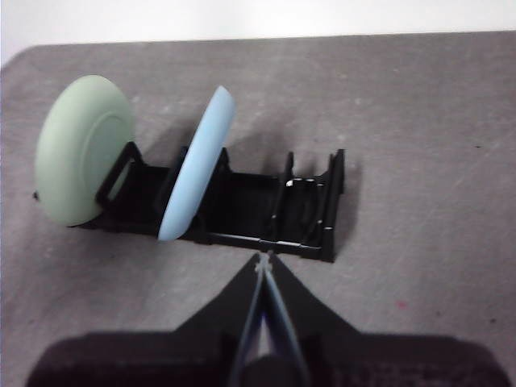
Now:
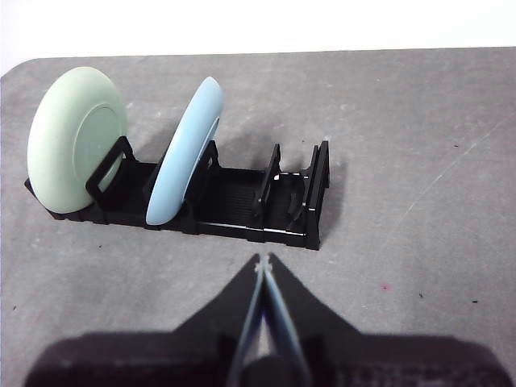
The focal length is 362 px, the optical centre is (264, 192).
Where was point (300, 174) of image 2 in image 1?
[314, 180]
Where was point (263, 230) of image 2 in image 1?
[277, 242]
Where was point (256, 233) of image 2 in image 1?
[270, 245]
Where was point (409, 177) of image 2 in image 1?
[428, 183]
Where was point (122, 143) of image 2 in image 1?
[130, 150]
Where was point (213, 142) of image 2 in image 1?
[224, 149]
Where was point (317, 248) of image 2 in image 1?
[331, 261]
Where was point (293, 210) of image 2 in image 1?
[307, 221]
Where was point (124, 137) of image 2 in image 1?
[132, 143]
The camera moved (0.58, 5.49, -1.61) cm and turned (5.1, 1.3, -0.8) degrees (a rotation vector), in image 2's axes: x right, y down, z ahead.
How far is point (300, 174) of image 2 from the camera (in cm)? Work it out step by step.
Same point in image 1: (314, 180)
Lens distortion: small
With the camera's turn undone = (314, 180) rotated by (-5.1, -1.3, 0.8) degrees = (306, 213)
Disparity in y = 213 - 174 = 39 px
Pixels from centre = 213 - 192 = 21 px
Depth = (focal length * move down - pixels from centre * move ahead) / disparity = (362 * 5.49 - 21 * (-1.61)) / 39 = (1987.38 - (-33.81)) / 39 = 2021.19 / 39 = 51.8 cm
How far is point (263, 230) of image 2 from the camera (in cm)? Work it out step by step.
Same point in image 1: (277, 242)
Lens distortion: small
With the camera's turn undone = (277, 242) rotated by (-5.1, -1.3, 0.8) degrees = (268, 275)
Disparity in y = 275 - 230 = 45 px
Pixels from centre = 275 - 192 = 83 px
Depth = (focal length * move down - pixels from centre * move ahead) / disparity = (362 * 5.49 - 83 * (-1.61)) / 45 = (1987.38 - (-133.63)) / 45 = 2121.01 / 45 = 47.1 cm
